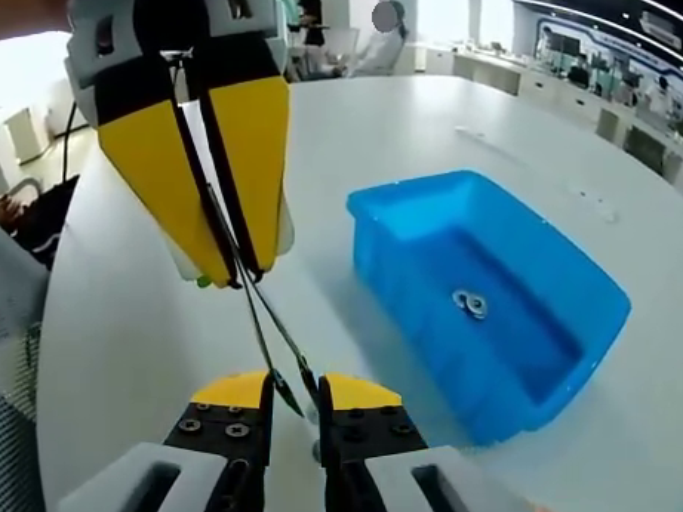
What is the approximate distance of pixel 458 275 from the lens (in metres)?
0.22

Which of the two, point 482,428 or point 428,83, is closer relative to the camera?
point 482,428

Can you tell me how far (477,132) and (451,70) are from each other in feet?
9.09

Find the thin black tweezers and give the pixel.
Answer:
(252, 301)

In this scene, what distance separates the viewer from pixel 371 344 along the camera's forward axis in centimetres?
17.4

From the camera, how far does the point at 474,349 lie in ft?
0.40

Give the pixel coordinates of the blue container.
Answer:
(569,317)

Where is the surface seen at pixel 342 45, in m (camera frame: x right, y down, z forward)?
(0.089, -2.275, 2.855)

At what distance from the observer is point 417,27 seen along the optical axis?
3.47 meters

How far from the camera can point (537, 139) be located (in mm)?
494

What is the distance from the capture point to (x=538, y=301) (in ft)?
0.63

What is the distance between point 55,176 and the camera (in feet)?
6.02

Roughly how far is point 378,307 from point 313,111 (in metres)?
0.43

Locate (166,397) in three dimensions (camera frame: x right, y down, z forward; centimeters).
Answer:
(-8.9, 7.8, 13.5)

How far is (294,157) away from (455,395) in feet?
1.01

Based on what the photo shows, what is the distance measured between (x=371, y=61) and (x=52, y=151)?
360.8 cm

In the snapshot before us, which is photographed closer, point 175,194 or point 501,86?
point 175,194

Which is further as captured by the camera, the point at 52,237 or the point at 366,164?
the point at 52,237

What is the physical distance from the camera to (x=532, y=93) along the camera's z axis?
1948 millimetres
